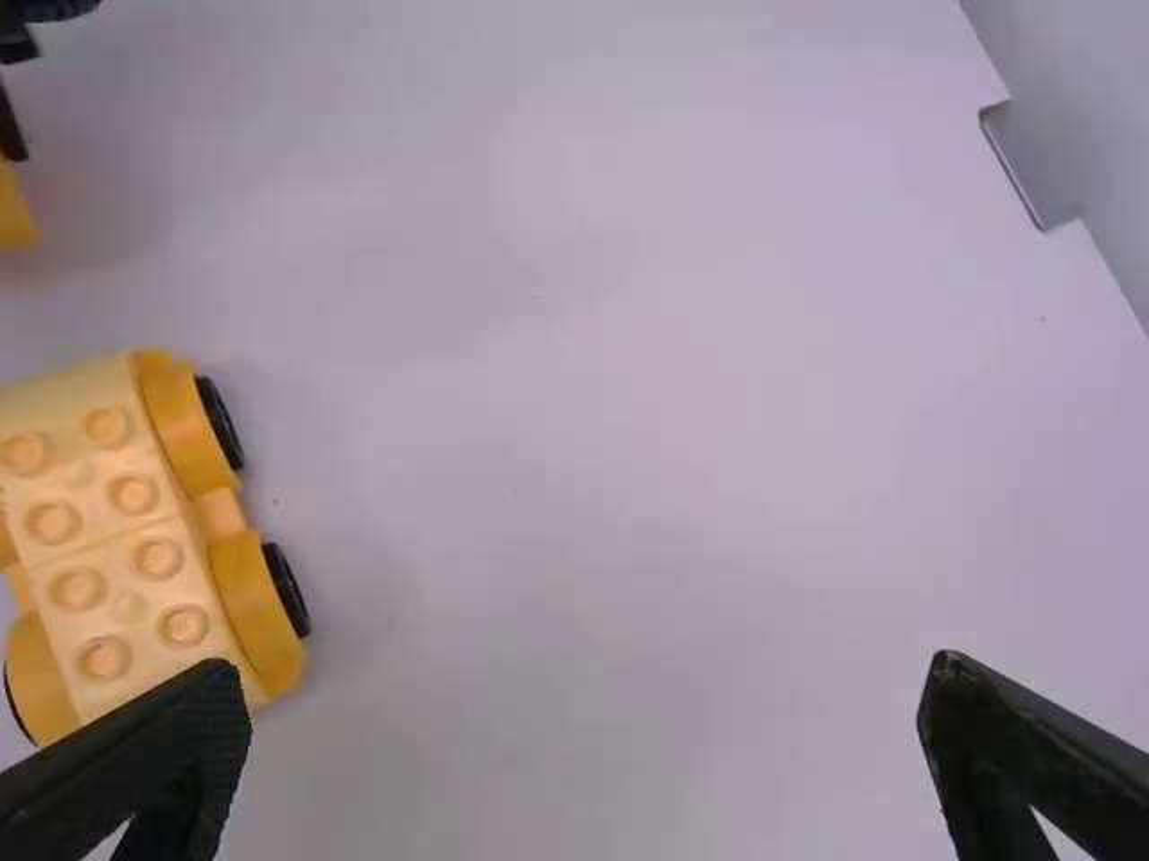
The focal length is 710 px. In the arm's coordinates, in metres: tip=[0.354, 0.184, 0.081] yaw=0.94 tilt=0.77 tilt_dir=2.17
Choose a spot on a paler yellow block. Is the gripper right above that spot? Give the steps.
Paler yellow block: pixel (140, 574)
Where the gripper would land: (458, 660)
Offset right in the image ≈ -0.076 m
Offset up in the image ≈ 0.021 m
Image right, in the arm's axes = (cos(yaw), sin(yaw)) = (cos(0.94), sin(0.94)) = (0.590, 0.808)
Image up, in the arm's axes = (-sin(yaw), cos(yaw)) = (-0.808, 0.590)
Move = offset right · image right + offset up · image up = -0.076 · (0.590, 0.808) + 0.021 · (-0.808, 0.590) = (-0.062, -0.049) m
Target = tip + move = (0.354, 0.184) + (-0.062, -0.049) = (0.292, 0.135) m
Length of the move = √((-0.062)² + (-0.049)²) = 0.079 m
Lined up (within 0.02 m)? 0.079 ≥ 0.02, so no
